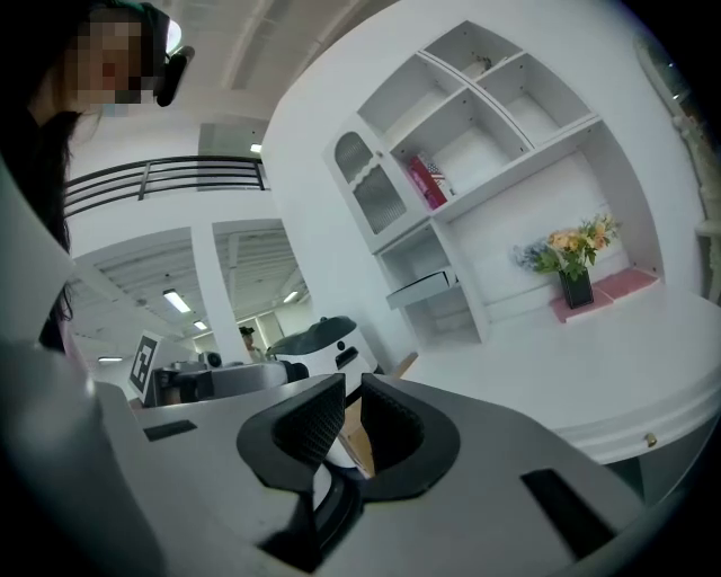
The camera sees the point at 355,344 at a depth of 100.7 centimetres.
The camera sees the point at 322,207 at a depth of 133.0 centimetres.
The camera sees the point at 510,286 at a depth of 59.2 centimetres.
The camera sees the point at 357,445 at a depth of 49.4 centimetres.
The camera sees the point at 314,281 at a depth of 168.9 centimetres.
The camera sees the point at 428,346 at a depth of 75.5 centimetres.
